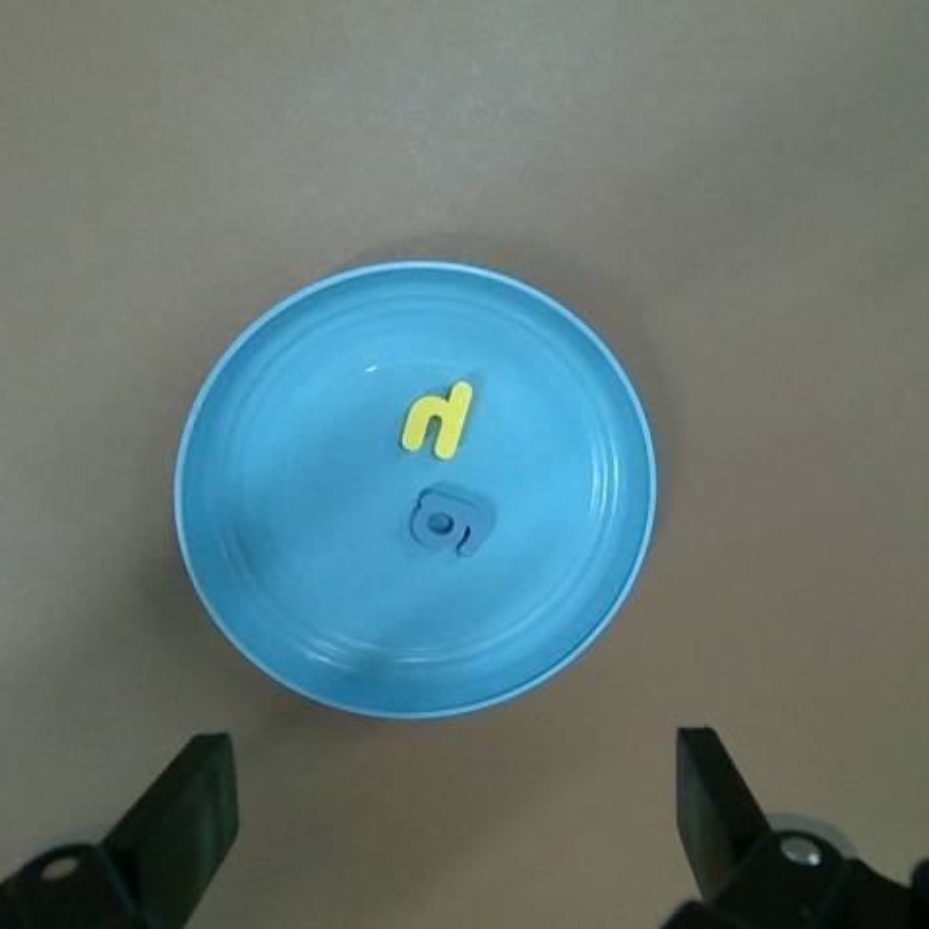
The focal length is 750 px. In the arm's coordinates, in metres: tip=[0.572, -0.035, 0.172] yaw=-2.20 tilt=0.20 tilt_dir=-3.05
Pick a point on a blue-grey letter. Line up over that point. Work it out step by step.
Blue-grey letter: at (448, 519)
Where the gripper would land: (426, 505)
Error right in the picture ≈ 0.009 m
Error up in the picture ≈ -0.009 m
Picture right, in the arm's axes = (cos(yaw), sin(yaw)) = (cos(-2.20), sin(-2.20)) = (-0.589, -0.808)
Picture up, in the arm's axes = (-sin(yaw), cos(yaw)) = (0.808, -0.589)
Move = error right · picture right + error up · picture up = 0.009 · (-0.589, -0.808) + (-0.009) · (0.808, -0.589) = (-0.013, -0.002) m
New position = tip + move = (0.572, -0.035) + (-0.013, -0.002) = (0.559, -0.037) m
Length of the move = √((-0.013)² + (-0.002)²) = 0.013 m
Lined up already (within 0.02 m)? 0.013 < 0.02, so yes
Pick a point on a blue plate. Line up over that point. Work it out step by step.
Blue plate: at (300, 602)
Where the gripper would land: (426, 505)
Error right in the picture ≈ -0.057 m
Error up in the picture ≈ -0.043 m
Picture right, in the arm's axes = (cos(yaw), sin(yaw)) = (cos(-2.20), sin(-2.20)) = (-0.589, -0.808)
Picture up, in the arm's axes = (-sin(yaw), cos(yaw)) = (0.808, -0.589)
Move = error right · picture right + error up · picture up = -0.057 · (-0.589, -0.808) + (-0.043) · (0.808, -0.589) = (-0.001, 0.071) m
New position = tip + move = (0.572, -0.035) + (-0.001, 0.071) = (0.571, 0.036) m
Length of the move = √((-0.001)² + 0.071²) = 0.071 m
Lined up already (within 0.02 m)? 0.071 ≥ 0.02, so no
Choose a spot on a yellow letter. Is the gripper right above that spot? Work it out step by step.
Yellow letter: at (448, 417)
Where the gripper would land: (426, 505)
Error right in the picture ≈ 0.010 m
Error up in the picture ≈ 0.038 m
Picture right, in the arm's axes = (cos(yaw), sin(yaw)) = (cos(-2.20), sin(-2.20)) = (-0.589, -0.808)
Picture up, in the arm's axes = (-sin(yaw), cos(yaw)) = (0.808, -0.589)
Move = error right · picture right + error up · picture up = 0.010 · (-0.589, -0.808) + 0.038 · (0.808, -0.589) = (0.025, -0.030) m
New position = tip + move = (0.572, -0.035) + (0.025, -0.030) = (0.597, -0.065) m
Length of the move = √(0.025² + (-0.030)²) = 0.039 m
Lined up (within 0.02 m)? 0.039 ≥ 0.02, so no
